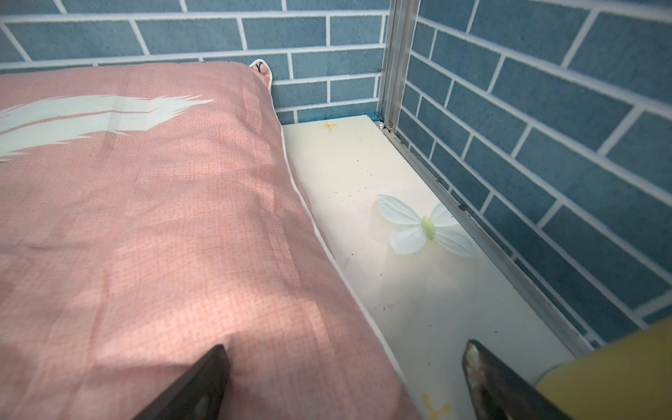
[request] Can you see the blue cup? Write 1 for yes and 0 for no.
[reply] 0
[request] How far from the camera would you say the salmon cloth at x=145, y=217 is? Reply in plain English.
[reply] Looks like 135 mm.
